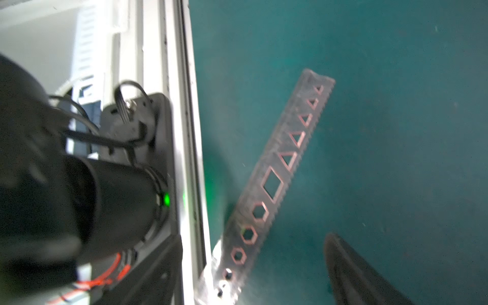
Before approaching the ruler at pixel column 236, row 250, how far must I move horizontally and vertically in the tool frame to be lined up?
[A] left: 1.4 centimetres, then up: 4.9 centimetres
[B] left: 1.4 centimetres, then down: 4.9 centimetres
[B]
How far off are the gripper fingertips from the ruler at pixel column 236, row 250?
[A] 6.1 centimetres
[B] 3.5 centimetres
[A]
